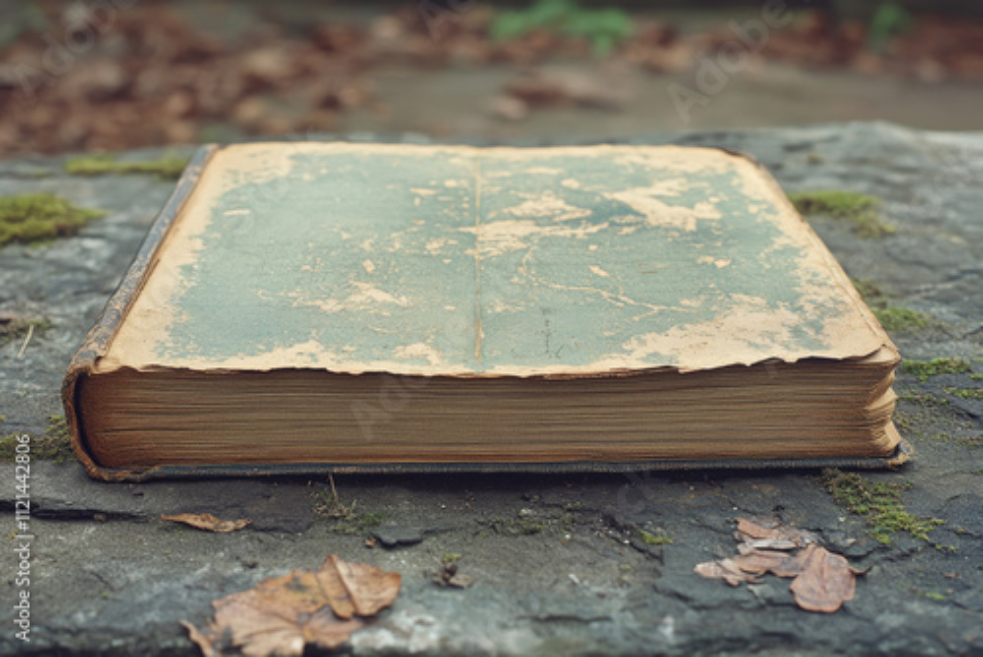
Q: Tell me how far it is between the dry leaf near (801, 567) and the book spine near (116, 315).
Options: 29.5 centimeters | 14.9 centimeters
A: 14.9 centimeters
Q: Please estimate the real-world length of the leaf on stone near (207, 522), taking its longest visible dimension.
A: 1.8 centimeters
Q: Please determine how far apart the old book near (482, 321) and the leaf on stone near (207, 522) are.
Options: 10.9 centimeters | 17.0 centimeters | 7.0 centimeters
A: 7.0 centimeters
Q: please estimate depth for the leaf on stone near (207, 522)
Options: 4.2 centimeters | 16.0 centimeters | 8.2 centimeters | 31.3 centimeters
A: 31.3 centimeters
